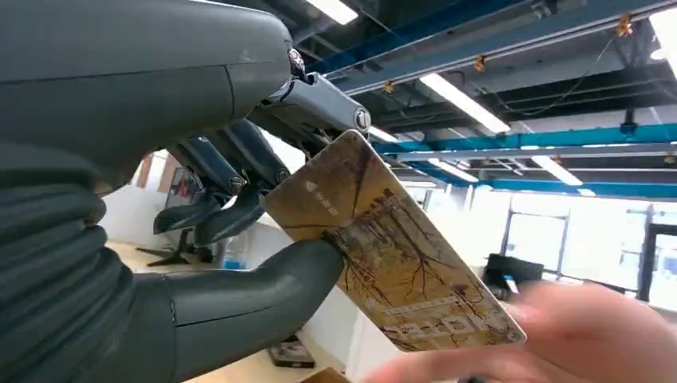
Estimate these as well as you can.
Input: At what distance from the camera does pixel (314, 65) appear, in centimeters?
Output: Looking through the camera, pixel (314, 65) is about 385.1 cm away.
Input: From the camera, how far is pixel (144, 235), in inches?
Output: Looking through the camera, pixel (144, 235) is about 60.0 in away.
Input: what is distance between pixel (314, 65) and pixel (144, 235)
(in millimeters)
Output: The estimated distance from pixel (144, 235) to pixel (314, 65) is 2900 mm.
